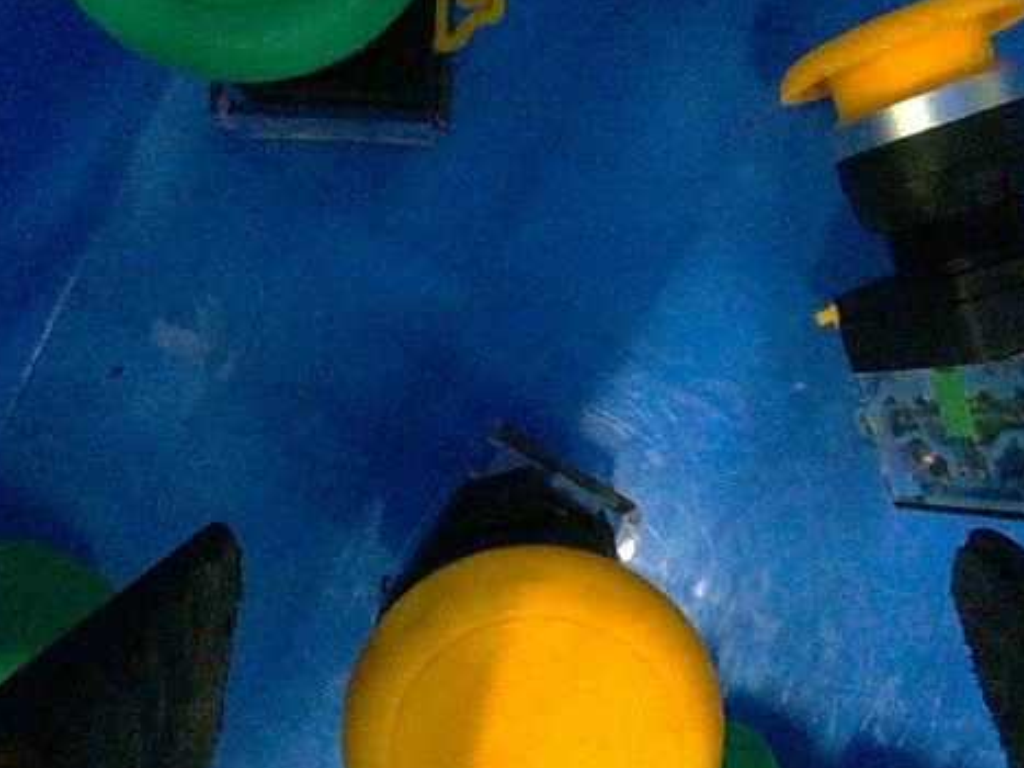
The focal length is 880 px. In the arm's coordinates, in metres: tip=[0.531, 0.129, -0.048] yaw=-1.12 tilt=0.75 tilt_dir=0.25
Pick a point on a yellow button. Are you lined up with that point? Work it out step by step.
Yellow button: pixel (533, 709)
Going straight down, the gripper lands at: (583, 543)
Offset right in the image ≈ -0.009 m
Offset up in the image ≈ -0.016 m
Image right, in the arm's axes = (cos(yaw), sin(yaw)) = (cos(-1.12), sin(-1.12)) = (0.436, -0.900)
Image up, in the arm's axes = (-sin(yaw), cos(yaw)) = (0.900, 0.436)
Move = offset right × image right + offset up × image up = -0.009 × (0.436, -0.900) + (-0.016) × (0.900, 0.436) = (-0.018, 0.001) m
New position = tip + move = (0.531, 0.129) + (-0.018, 0.001) = (0.513, 0.130) m
Length of the move = √((-0.018)² + 0.001²) = 0.018 m
Lined up (within 0.02 m)? 0.018 < 0.02, so yes
